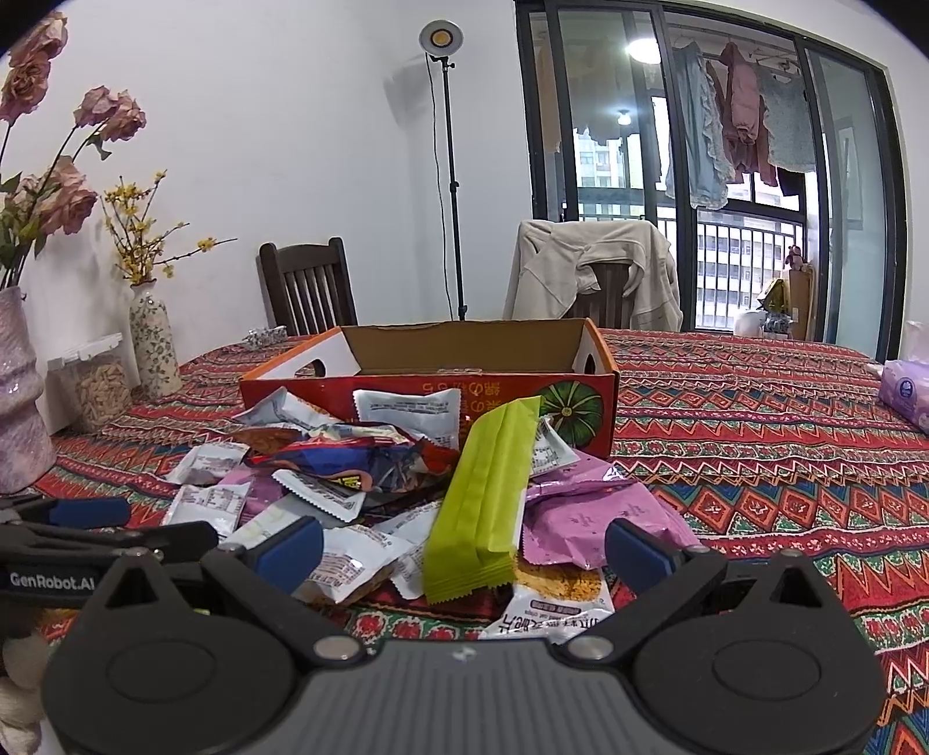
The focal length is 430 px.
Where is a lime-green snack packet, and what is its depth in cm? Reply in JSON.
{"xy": [472, 543], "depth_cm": 19.1}
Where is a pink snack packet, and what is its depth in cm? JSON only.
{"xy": [566, 528], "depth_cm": 22.3}
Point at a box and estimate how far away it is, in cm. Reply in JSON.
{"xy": [562, 360], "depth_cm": 52.5}
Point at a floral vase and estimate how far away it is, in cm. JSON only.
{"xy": [156, 360], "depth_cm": 56.0}
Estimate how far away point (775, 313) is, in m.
2.990
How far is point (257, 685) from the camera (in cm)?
4.3
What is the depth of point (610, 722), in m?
0.040
